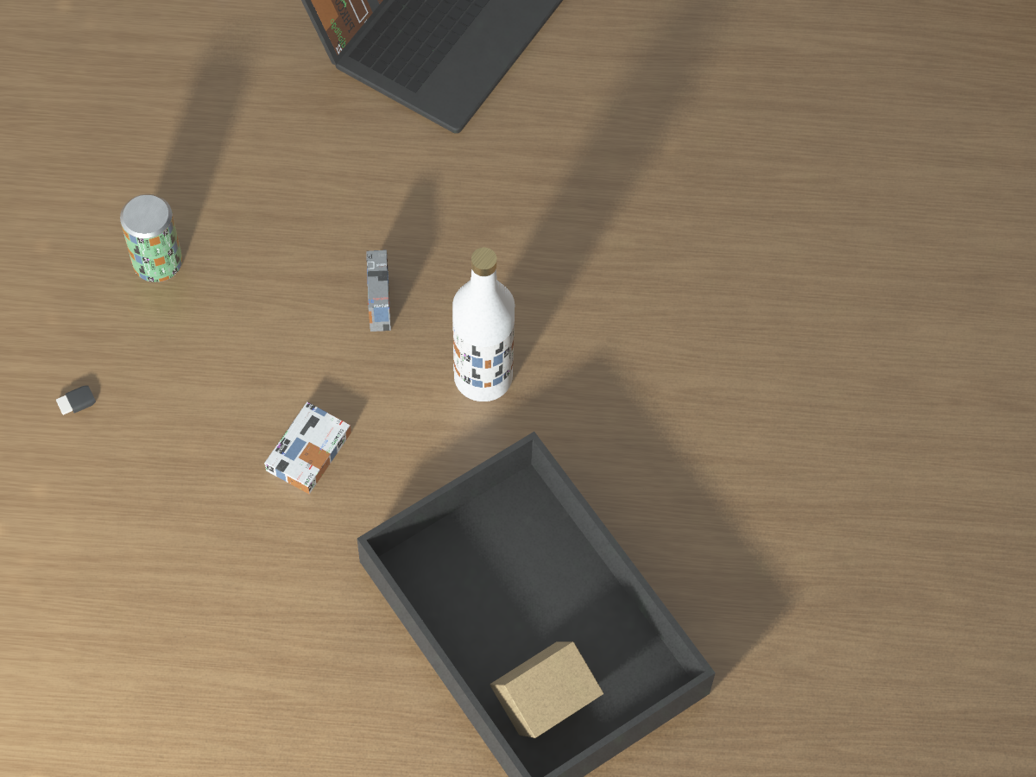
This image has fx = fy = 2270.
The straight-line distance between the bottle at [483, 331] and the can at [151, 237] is 0.46 m.
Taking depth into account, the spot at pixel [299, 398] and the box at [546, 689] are 0.53 m apart.
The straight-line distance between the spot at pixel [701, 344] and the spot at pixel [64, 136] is 0.91 m.
